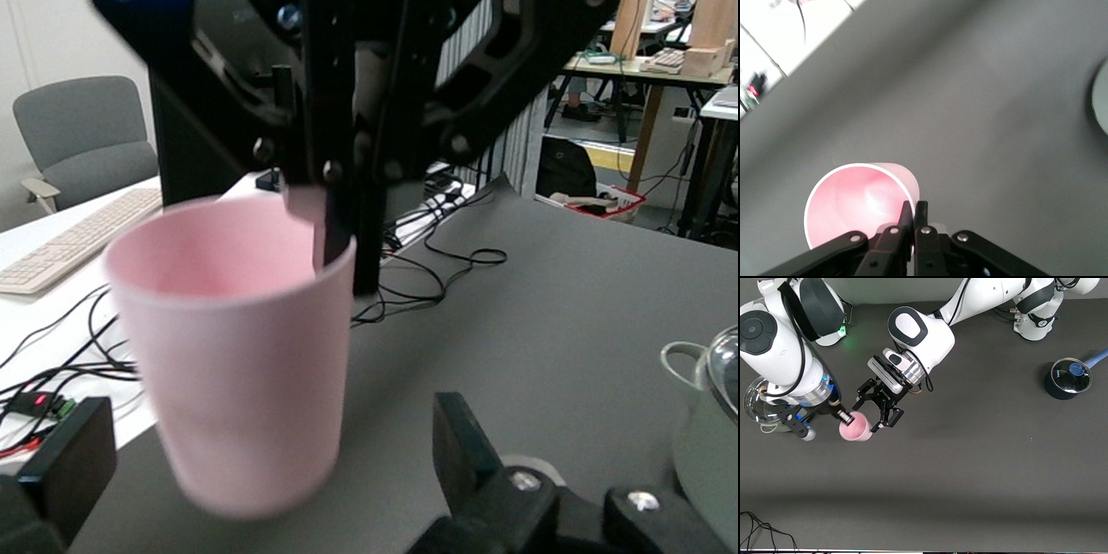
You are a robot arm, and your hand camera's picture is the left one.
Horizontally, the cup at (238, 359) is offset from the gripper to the left.
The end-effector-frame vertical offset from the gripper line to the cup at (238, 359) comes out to 2 centimeters up.
